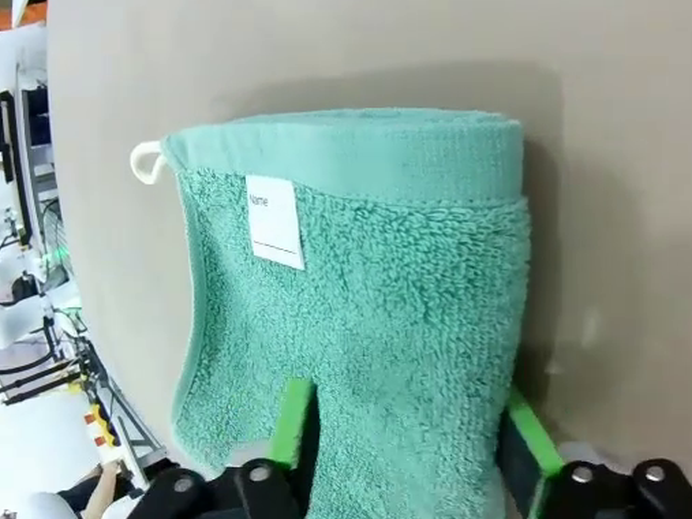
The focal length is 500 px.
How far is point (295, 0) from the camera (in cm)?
16.3
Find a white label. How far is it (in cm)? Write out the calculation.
Pixel: (275, 232)
Endpoints: (267, 178), (278, 262)
Size in the image = √((278 - 267)² + (262 - 178)²) = 85 px
True size ≈ 2.7 cm
Distance from the camera = focal length · true size / size in the image = 500 · 2.7 / 85 = 15.9 cm
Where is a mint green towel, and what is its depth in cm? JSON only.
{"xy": [399, 318], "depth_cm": 12.4}
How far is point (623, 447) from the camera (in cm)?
12.3
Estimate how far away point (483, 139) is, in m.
0.106
